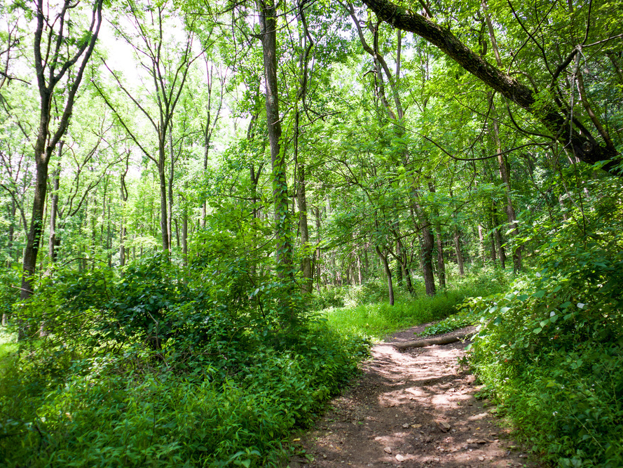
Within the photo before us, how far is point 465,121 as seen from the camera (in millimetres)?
4991

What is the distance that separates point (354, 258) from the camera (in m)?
10.2

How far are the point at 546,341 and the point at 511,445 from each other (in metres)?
1.50

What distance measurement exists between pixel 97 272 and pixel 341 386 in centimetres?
423

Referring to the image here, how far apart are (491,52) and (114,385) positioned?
819 centimetres

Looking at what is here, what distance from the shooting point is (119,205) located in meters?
31.1

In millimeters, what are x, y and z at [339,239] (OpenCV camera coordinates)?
(841, 158, 9051)

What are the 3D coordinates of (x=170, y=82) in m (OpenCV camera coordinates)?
(-6.18, -6.68, 13.88)

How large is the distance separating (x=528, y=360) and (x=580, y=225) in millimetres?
1746

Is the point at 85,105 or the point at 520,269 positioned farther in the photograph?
the point at 85,105

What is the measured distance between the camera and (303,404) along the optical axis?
3.71 metres

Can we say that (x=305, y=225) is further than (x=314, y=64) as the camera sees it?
Yes

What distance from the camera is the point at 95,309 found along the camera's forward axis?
4.86 meters

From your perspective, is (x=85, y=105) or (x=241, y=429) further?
(x=85, y=105)

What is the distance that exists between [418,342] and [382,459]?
4398 millimetres

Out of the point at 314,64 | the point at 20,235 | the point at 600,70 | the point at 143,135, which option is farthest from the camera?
the point at 20,235

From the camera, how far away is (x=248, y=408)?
313 centimetres

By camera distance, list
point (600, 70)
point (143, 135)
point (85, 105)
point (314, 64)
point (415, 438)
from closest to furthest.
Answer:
point (415, 438), point (314, 64), point (600, 70), point (85, 105), point (143, 135)

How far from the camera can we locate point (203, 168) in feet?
56.8

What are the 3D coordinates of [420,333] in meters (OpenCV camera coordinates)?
(2.87, 2.60, 7.97)

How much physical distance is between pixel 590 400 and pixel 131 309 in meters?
5.60

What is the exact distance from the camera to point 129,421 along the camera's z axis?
2778mm

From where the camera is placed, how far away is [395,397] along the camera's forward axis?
14.6 ft
